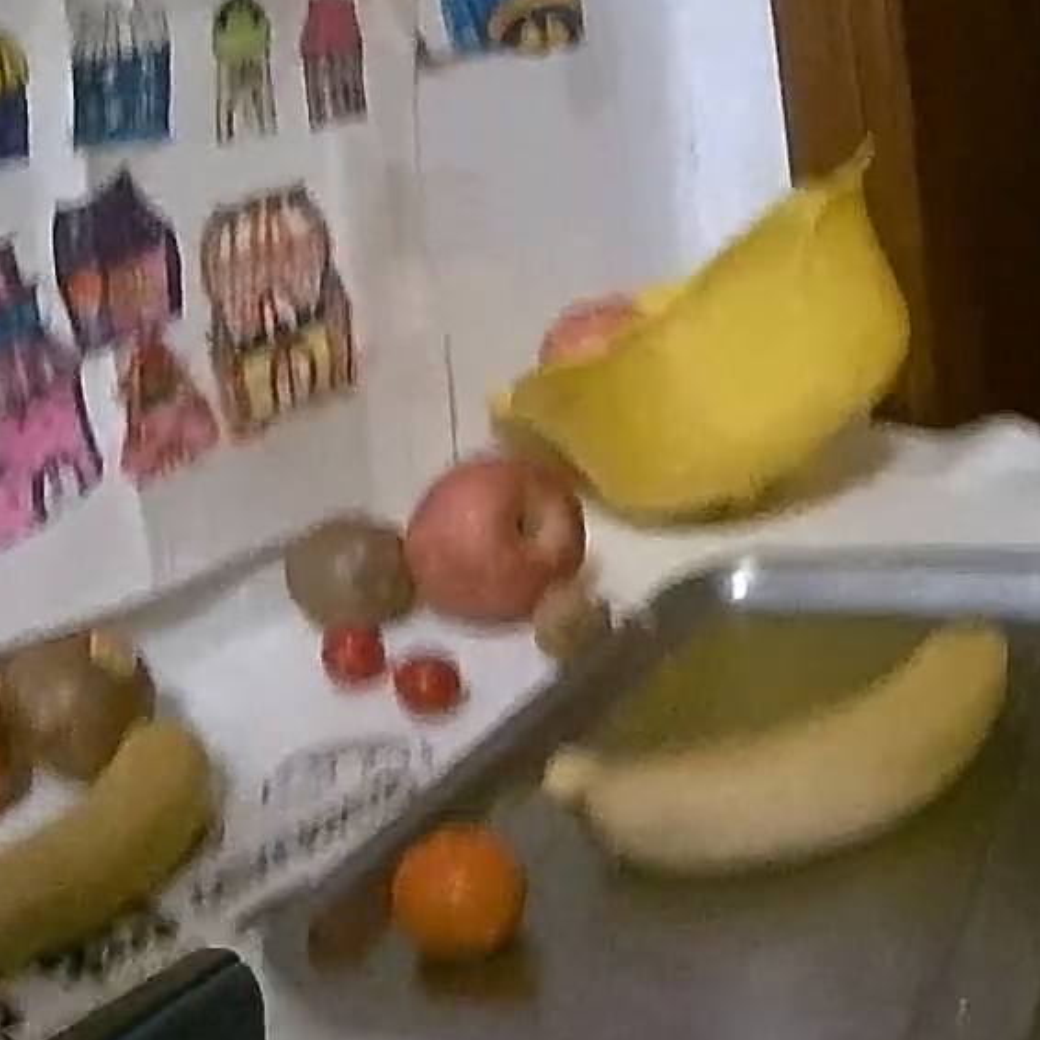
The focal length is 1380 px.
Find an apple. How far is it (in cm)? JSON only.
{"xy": [491, 537], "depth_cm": 53.0}
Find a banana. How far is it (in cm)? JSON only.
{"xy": [807, 787], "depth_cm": 36.2}
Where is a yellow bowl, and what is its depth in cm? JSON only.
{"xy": [746, 362], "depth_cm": 57.5}
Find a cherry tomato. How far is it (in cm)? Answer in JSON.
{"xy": [430, 686], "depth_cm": 47.7}
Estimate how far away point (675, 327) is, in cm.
55.8
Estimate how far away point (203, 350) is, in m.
0.542
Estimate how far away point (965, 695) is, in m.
0.391
